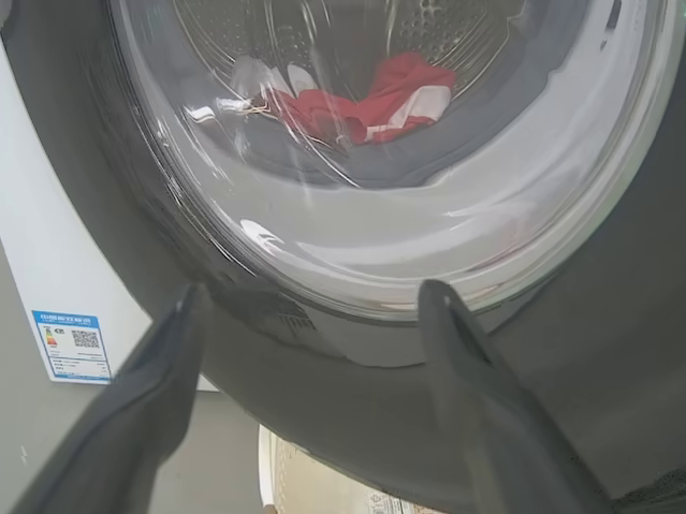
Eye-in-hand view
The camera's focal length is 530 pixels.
the surface at (70, 408) range from camera (cm) = 58.2
distance from camera to the surface at (45, 270) (cm) = 46.8
measured depth of the surface at (399, 116) (cm) = 45.3
the surface at (383, 92) camera distance (cm) = 45.1
lens-to-surface at (356, 152) distance (cm) = 44.7
